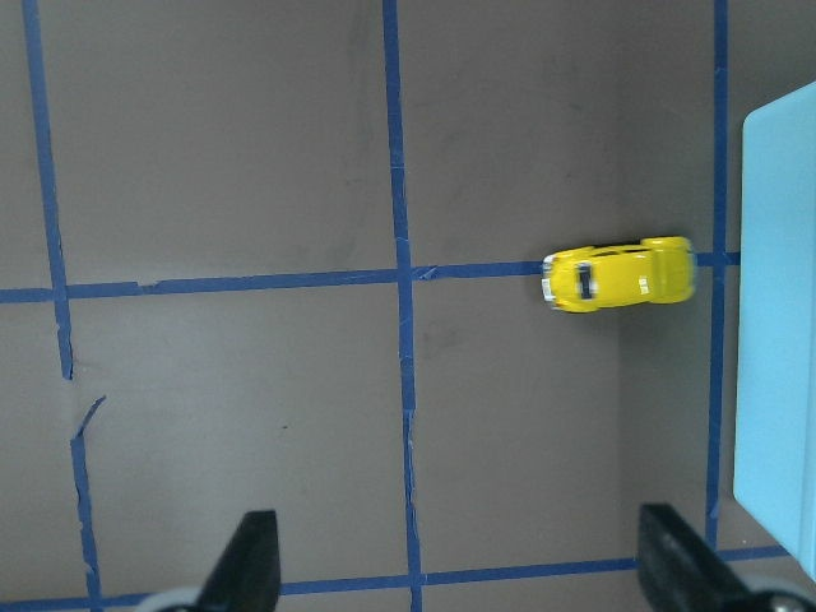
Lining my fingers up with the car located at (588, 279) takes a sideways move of 0.110 m to the right.
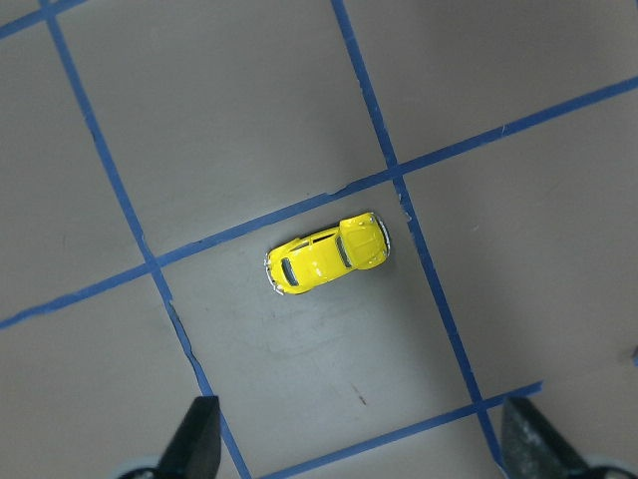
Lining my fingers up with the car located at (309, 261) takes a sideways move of 0.022 m to the left.
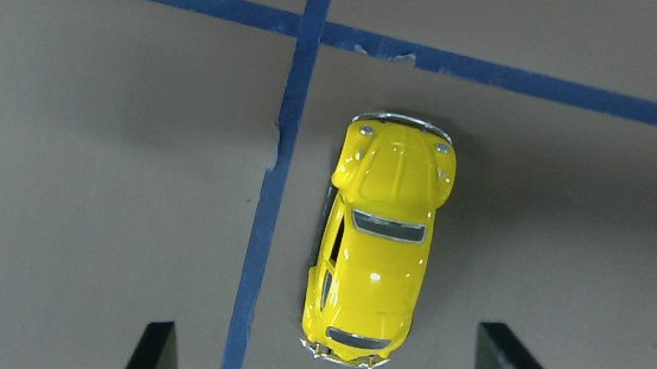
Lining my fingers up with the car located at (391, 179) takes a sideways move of 0.031 m to the right.
